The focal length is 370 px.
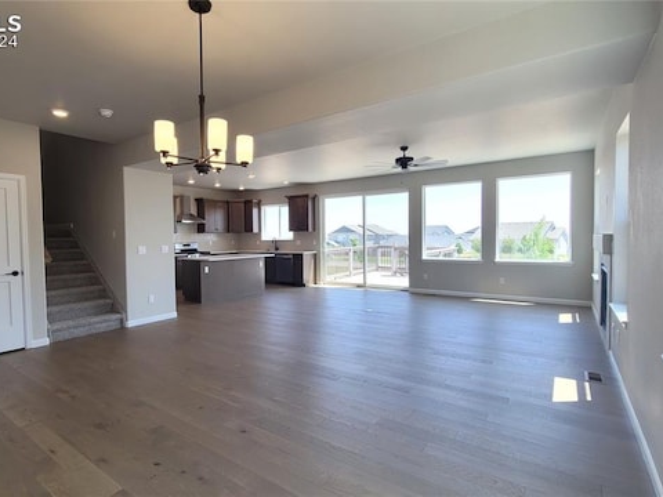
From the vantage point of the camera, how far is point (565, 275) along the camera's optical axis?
22.8 ft

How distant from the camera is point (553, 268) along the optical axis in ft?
23.0

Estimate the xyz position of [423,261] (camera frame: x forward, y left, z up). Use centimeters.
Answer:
(829, -192, -28)

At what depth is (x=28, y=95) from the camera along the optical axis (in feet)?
10.6

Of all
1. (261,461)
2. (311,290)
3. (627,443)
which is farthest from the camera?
(311,290)

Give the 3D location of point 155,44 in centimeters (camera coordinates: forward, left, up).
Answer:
(253, 126, 145)

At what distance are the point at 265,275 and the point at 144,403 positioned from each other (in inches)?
287

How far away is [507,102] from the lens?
10.3 feet

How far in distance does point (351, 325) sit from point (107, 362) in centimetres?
311

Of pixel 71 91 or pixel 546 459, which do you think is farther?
pixel 71 91

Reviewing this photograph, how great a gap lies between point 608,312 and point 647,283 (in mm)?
2287

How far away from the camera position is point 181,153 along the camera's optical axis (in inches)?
172

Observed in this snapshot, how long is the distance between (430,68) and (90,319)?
5.07 meters

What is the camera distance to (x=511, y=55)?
250 centimetres

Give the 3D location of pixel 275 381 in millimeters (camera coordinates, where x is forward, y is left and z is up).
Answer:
(3246, 507, -1175)

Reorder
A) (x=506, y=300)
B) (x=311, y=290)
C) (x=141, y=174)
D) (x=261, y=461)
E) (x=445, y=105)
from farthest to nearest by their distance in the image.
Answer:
(x=311, y=290)
(x=506, y=300)
(x=141, y=174)
(x=445, y=105)
(x=261, y=461)

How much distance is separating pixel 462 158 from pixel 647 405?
5.16 meters

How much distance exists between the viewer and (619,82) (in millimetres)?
2842

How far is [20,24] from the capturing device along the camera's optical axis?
219 centimetres

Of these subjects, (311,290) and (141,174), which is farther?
(311,290)

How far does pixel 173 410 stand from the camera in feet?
8.71

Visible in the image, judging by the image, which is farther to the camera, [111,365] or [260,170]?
[260,170]

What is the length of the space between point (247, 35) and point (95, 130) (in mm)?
3038
